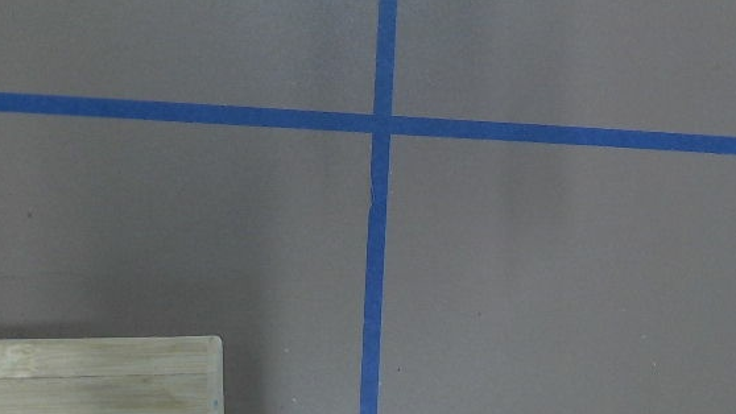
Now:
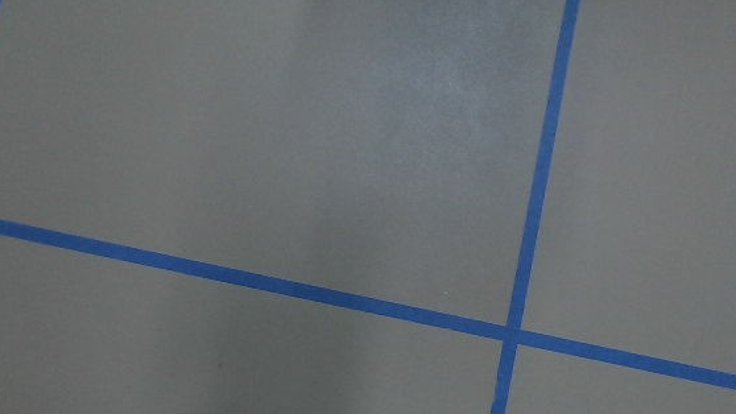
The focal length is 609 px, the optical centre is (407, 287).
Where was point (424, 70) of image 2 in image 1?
out of view
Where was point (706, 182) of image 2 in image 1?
out of view
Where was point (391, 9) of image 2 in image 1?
out of view
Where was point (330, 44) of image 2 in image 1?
out of view
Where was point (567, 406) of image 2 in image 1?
[459, 199]
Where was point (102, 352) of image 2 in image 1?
out of view
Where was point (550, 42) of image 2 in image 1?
out of view
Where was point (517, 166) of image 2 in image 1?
out of view
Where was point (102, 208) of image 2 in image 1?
out of view
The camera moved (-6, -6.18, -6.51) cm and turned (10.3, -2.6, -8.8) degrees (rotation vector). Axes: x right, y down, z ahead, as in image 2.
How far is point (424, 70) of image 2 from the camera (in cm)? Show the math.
In image 1: out of view, so can't triangulate
Estimated depth ≈ 43.9 cm
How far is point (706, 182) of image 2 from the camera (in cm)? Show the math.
In image 1: out of view, so can't triangulate
Estimated depth ≈ 43.0 cm
